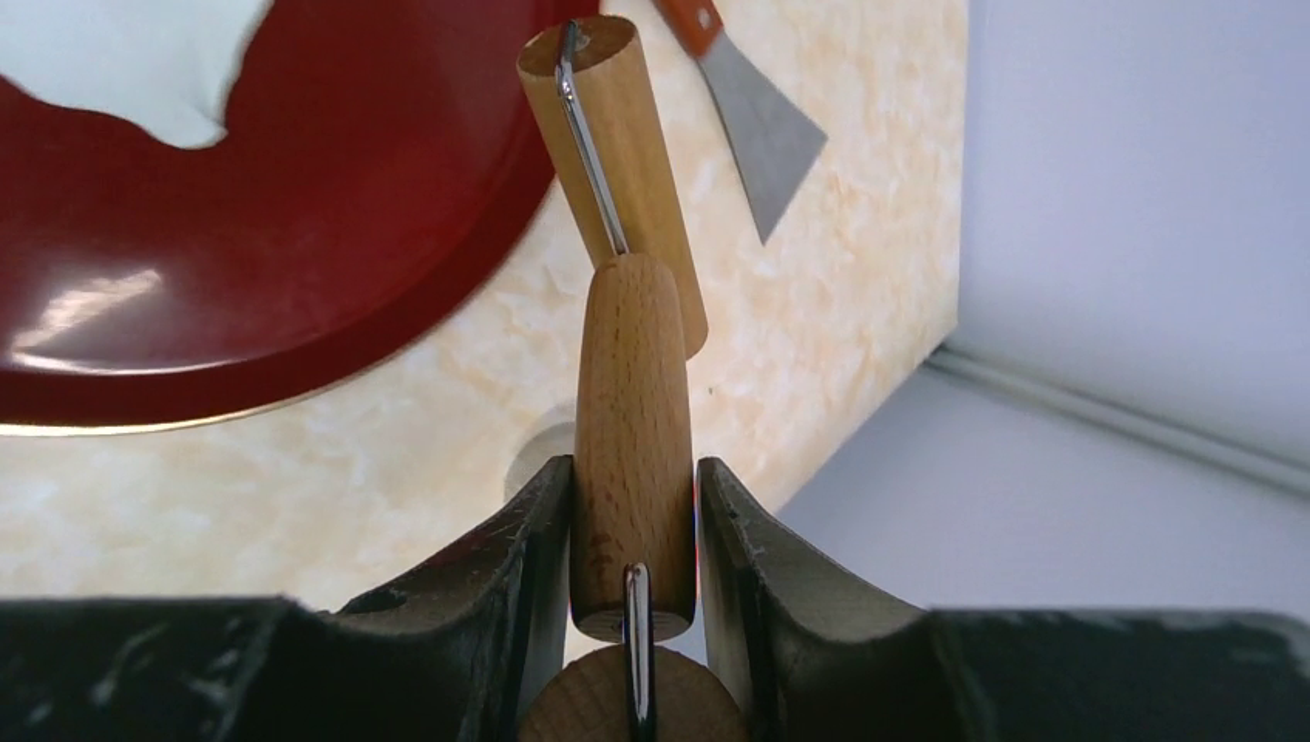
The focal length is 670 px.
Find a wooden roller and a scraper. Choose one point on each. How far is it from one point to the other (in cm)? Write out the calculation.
Wooden roller: pixel (634, 526), depth ≈ 12.2 cm
Scraper: pixel (776, 138), depth ≈ 39.7 cm
Offset across the image ≈ 18.5 cm
Depth offset = 39.7 - 12.2 = 27.5 cm
Total distance = √(offset across the image² + depth offset²) = √(18.5² + 27.5²) = 33.1 cm
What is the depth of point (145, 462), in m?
0.236
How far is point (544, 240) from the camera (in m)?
0.316
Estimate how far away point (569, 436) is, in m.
0.368
